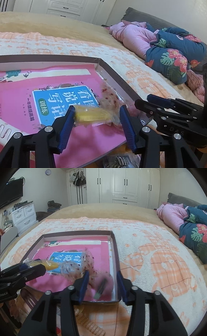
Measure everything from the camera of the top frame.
Along the viewing direction, how far away is the pink book @ (x=29, y=110)? (in meters) around 0.141 m
Report the depth value at the point at (x=8, y=77). (in meters) around 0.164 m
So how far away from us is the point at (x=78, y=65) in this picture? (in meters) around 0.292 m
Compared with the point at (x=145, y=56), is the point at (x=155, y=3) farther from the camera? True or false? true
Depth to the point at (x=64, y=10), please. (in meters) around 1.960 m
